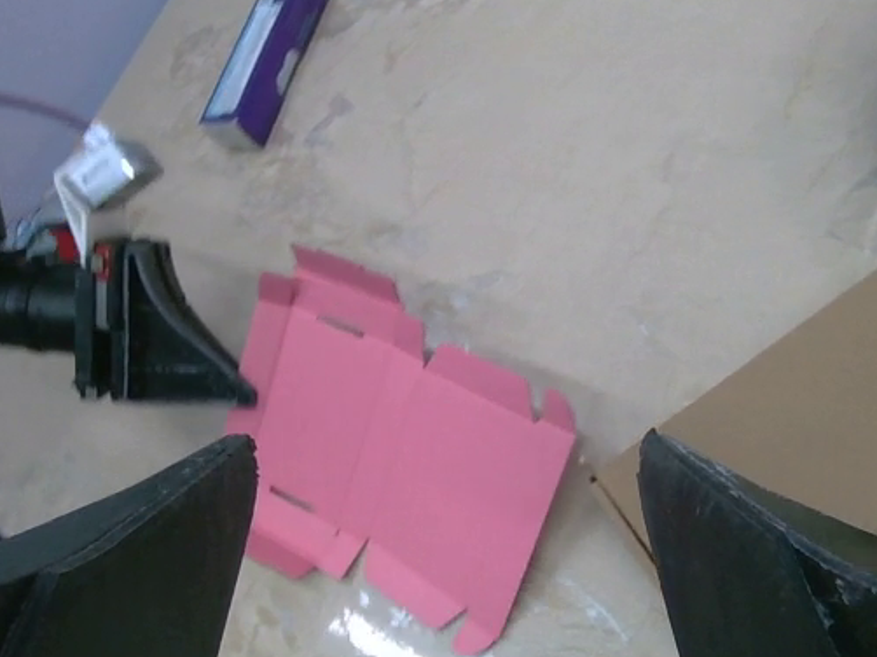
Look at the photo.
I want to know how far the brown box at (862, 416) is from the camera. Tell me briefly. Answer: It's about 30.1 centimetres away.
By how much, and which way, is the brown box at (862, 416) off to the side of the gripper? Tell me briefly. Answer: My estimate is 18.3 centimetres to the right.
